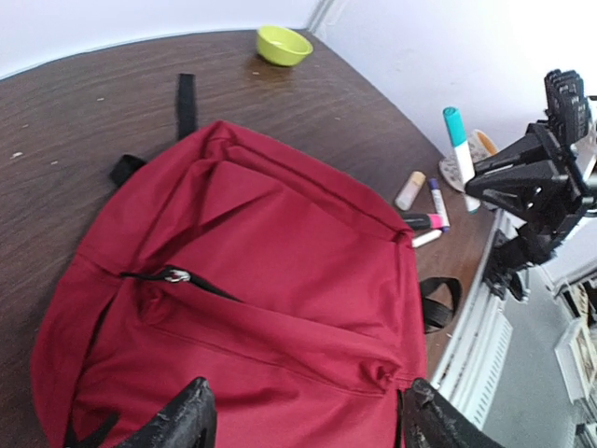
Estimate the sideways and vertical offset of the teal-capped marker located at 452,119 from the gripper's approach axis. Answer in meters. right: 0.100; up: 0.080
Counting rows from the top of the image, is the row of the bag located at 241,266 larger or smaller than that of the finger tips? smaller
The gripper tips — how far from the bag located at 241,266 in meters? 0.172
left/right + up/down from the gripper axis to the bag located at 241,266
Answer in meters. left: 0.057; down: 0.043
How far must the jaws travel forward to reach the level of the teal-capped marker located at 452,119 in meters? 0.148
